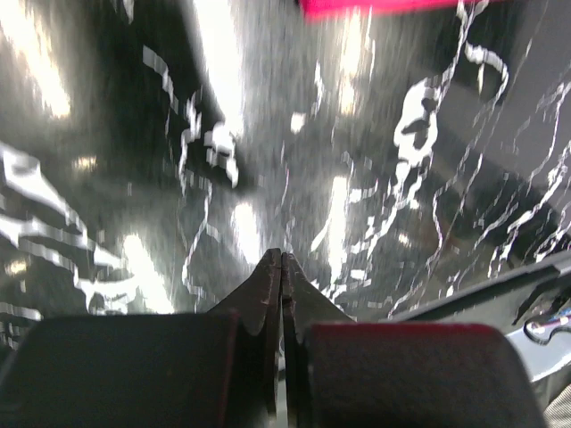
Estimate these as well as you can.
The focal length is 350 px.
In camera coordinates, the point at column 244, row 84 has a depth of 122 mm.
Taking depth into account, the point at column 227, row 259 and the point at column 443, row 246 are 159 mm apart.
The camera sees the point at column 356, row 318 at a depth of 272 mm.
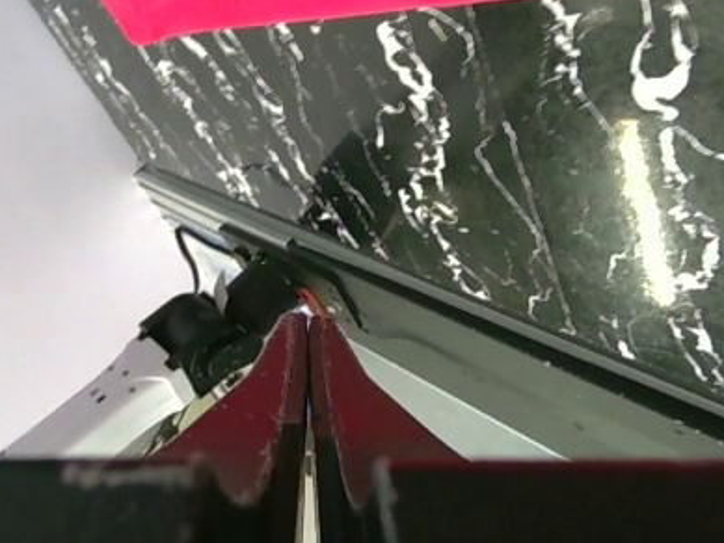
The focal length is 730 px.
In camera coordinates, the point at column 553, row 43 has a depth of 277 mm.
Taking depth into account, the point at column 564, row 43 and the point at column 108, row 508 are 273 mm apart.
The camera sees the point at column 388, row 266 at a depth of 551 mm.
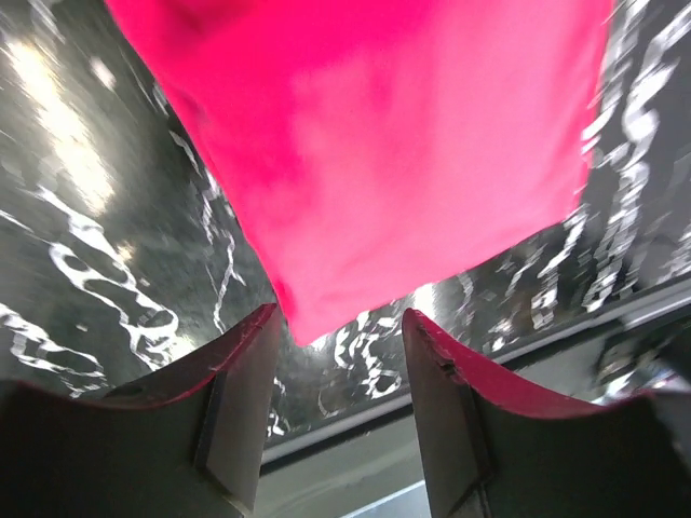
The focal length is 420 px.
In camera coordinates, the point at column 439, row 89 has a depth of 175 mm.
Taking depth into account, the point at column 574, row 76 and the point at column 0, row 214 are 260 mm apart.
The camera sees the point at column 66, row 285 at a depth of 196 mm.
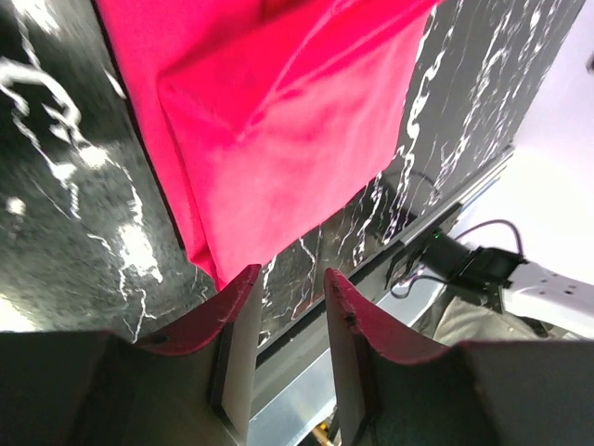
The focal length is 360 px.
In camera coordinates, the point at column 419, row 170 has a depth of 414 mm.
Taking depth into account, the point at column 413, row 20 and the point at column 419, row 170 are 253 mm apart.
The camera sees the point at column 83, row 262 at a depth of 171 mm.
